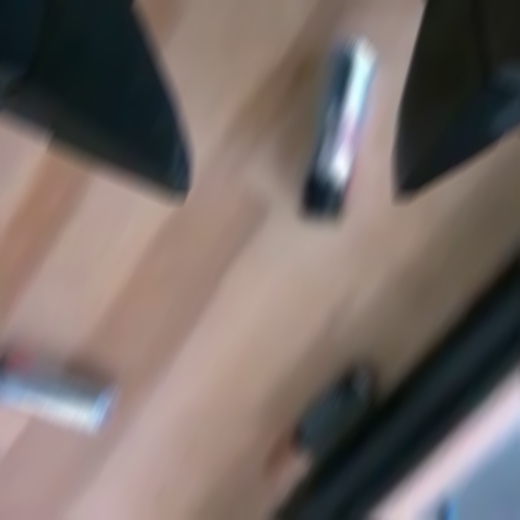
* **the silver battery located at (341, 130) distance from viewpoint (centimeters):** 13
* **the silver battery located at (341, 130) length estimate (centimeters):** 5
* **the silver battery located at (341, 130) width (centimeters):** 1
